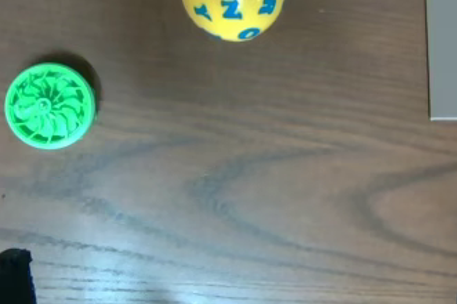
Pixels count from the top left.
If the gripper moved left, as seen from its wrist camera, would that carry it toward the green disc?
Yes

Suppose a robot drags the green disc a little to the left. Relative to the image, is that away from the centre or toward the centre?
Away from the centre

